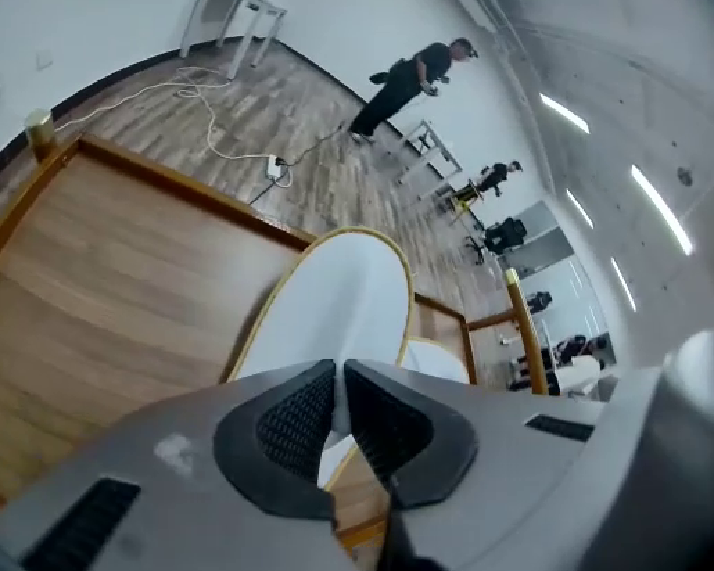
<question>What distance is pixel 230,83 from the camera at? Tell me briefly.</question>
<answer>Pixel 230,83 lies at roughly 3.5 ft from the camera.</answer>
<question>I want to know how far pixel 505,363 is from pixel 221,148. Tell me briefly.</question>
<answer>The direct distance between pixel 505,363 and pixel 221,148 works out to 14.6 ft.</answer>
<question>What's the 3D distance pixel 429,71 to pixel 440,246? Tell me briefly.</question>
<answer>Between pixel 429,71 and pixel 440,246, the distance is 6.9 ft.</answer>
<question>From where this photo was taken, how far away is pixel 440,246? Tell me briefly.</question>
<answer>The distance between the lens and pixel 440,246 is 8.8 ft.</answer>
